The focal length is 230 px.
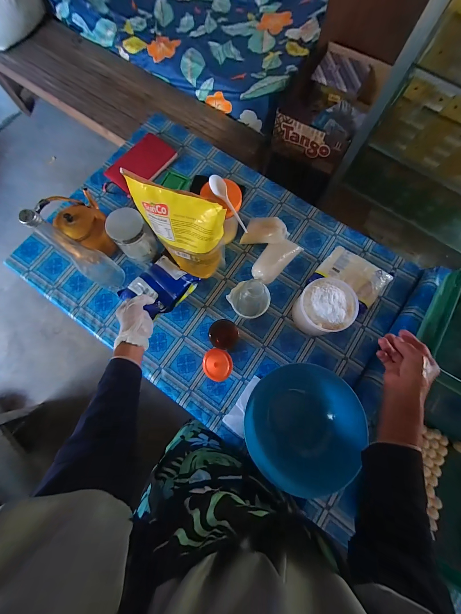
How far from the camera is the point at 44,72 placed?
3.741 feet

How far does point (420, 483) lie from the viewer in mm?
325

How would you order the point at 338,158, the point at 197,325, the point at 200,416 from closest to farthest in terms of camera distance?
the point at 200,416, the point at 197,325, the point at 338,158

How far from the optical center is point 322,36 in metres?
1.049

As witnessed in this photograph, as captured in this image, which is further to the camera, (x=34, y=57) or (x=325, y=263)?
(x=34, y=57)

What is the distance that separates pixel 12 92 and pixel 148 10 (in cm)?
98.9

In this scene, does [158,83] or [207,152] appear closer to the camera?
[207,152]

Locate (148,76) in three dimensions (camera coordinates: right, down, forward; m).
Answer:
(-0.397, -1.121, 1.135)

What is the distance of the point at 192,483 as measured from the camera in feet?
1.332

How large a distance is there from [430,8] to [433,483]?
1.046m

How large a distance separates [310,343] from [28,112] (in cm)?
221.6

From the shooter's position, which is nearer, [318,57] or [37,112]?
[318,57]

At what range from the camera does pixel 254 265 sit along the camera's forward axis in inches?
24.44

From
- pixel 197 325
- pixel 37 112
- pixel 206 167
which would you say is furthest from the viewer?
pixel 37 112

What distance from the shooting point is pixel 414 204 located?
1156mm

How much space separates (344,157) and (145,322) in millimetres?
968

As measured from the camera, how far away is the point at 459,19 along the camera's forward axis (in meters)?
0.706

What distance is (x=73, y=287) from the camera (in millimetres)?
653

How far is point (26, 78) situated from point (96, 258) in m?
1.324

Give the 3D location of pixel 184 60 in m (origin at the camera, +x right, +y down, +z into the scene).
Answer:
(-0.215, -1.151, 1.092)

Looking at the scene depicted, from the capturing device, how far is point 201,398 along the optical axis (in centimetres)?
58.2

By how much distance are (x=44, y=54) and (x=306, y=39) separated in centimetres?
127.0

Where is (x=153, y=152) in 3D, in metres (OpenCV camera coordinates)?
(-0.235, -0.474, 0.716)
